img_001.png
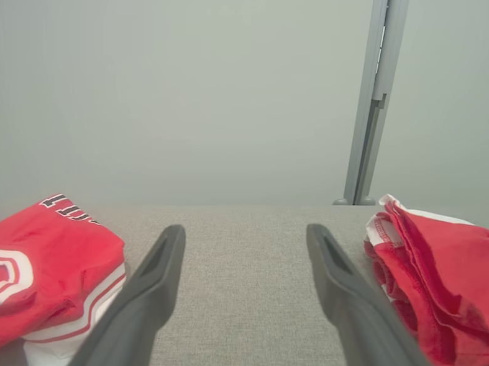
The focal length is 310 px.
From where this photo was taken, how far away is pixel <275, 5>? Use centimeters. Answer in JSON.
{"estimate_cm": 63.2}

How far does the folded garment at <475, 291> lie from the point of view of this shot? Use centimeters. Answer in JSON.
{"estimate_cm": 21.8}

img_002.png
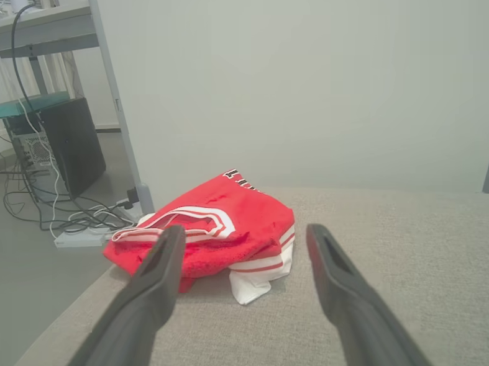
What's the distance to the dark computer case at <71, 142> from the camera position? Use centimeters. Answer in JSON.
{"estimate_cm": 159.1}

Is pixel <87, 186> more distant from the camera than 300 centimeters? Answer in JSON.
{"estimate": false}

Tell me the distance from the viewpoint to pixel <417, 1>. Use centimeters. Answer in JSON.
{"estimate_cm": 61.7}

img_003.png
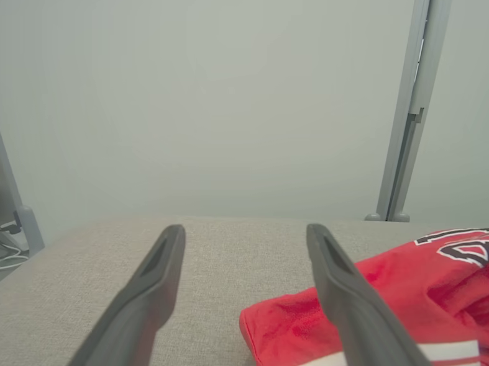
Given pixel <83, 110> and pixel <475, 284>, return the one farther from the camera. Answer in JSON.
{"estimate": "pixel <83, 110>"}

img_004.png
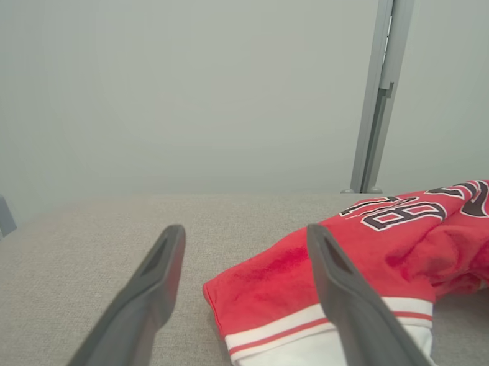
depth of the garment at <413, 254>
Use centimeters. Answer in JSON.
{"estimate_cm": 21.6}

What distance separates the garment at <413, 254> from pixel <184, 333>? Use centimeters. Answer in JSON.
{"estimate_cm": 18.1}

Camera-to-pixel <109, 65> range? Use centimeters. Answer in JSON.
{"estimate_cm": 68.6}

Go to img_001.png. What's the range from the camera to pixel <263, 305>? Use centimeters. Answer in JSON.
{"estimate_cm": 26.9}

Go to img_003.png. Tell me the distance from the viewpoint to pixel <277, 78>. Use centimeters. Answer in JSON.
{"estimate_cm": 68.3}

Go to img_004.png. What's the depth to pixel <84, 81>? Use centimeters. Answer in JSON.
{"estimate_cm": 70.0}

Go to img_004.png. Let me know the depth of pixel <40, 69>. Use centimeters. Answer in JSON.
{"estimate_cm": 68.5}

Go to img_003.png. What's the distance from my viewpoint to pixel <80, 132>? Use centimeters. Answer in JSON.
{"estimate_cm": 75.6}

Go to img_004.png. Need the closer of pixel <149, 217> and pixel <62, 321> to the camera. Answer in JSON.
{"estimate": "pixel <62, 321>"}

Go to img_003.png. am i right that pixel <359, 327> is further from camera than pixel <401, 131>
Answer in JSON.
{"estimate": false}

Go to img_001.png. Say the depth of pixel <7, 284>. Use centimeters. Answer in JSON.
{"estimate_cm": 21.4}

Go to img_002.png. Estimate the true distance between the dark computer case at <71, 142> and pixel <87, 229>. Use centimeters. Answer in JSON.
{"estimate_cm": 54.1}

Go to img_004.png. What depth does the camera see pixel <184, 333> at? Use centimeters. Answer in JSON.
{"estimate_cm": 23.4}

